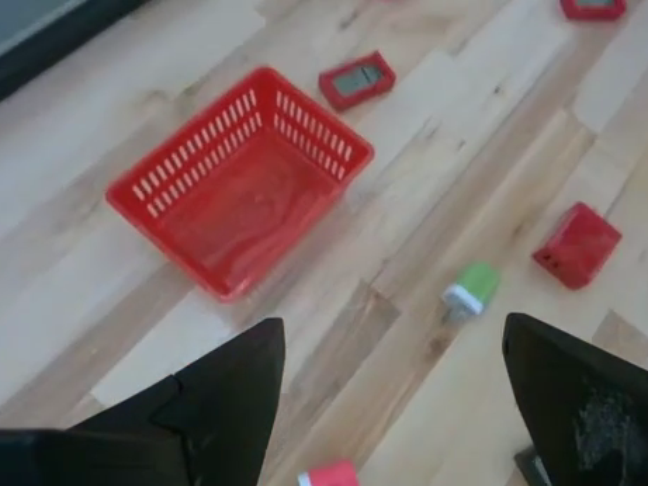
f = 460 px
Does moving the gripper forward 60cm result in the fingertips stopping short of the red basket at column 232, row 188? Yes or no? No.
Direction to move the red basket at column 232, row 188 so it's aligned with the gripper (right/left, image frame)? Right.
